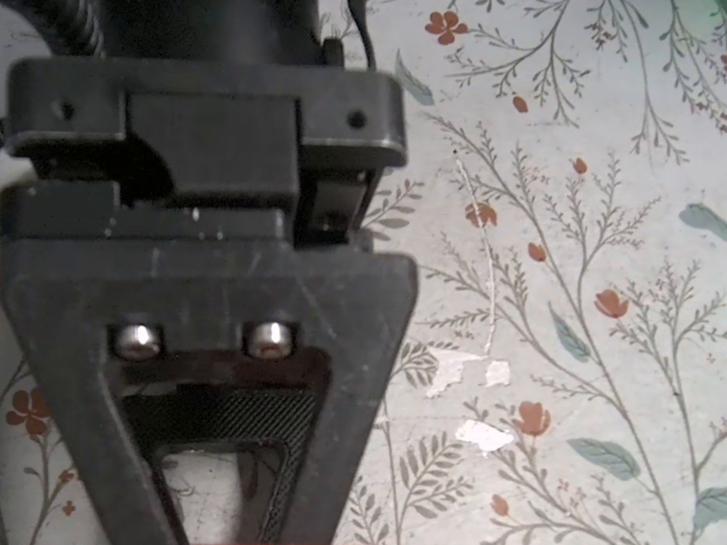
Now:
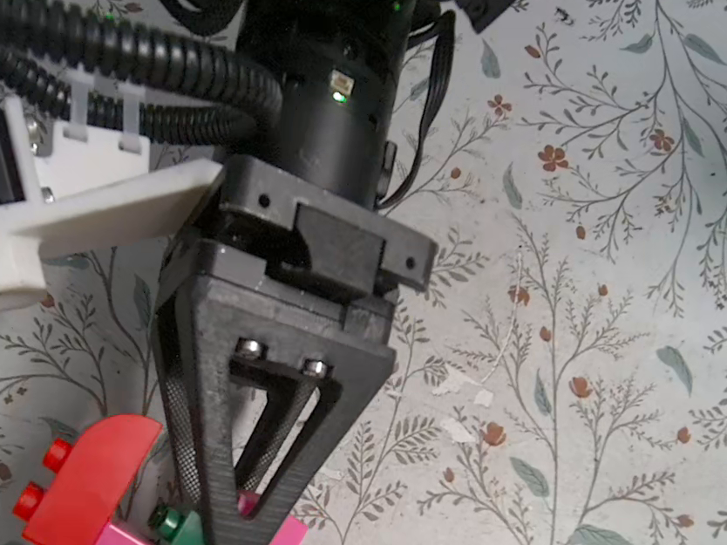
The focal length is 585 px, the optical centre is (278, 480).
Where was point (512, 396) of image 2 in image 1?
[533, 353]
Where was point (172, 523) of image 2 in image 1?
moved
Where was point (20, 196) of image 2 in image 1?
moved
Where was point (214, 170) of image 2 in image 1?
moved
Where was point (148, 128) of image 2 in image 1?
moved
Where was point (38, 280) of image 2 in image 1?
moved
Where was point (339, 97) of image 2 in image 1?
moved
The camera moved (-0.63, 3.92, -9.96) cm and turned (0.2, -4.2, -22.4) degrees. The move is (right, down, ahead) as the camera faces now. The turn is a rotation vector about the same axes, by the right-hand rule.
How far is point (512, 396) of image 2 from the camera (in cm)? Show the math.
In image 1: (533, 353)
Lens distortion: small, but non-square pixels can throw off triangulation
Depth by eye ≈ 29.7 cm
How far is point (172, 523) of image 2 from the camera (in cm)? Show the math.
In image 1: it moved, so can't triangulate
Depth by eye ≈ 19.0 cm
